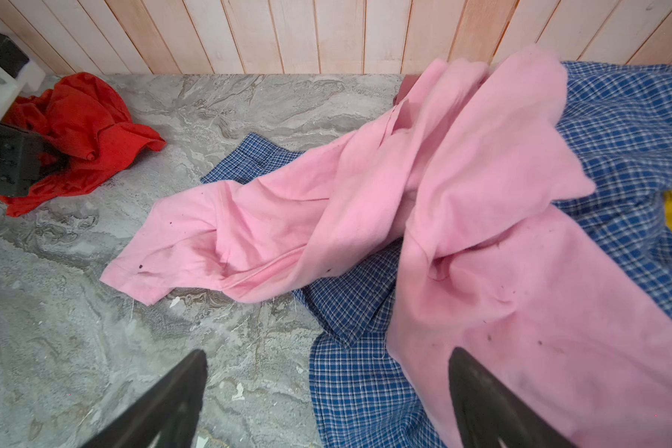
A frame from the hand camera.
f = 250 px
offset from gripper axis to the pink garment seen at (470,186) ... 77 mm to the right; 42 mm up
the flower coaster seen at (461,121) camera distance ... not in this picture
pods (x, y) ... not in view
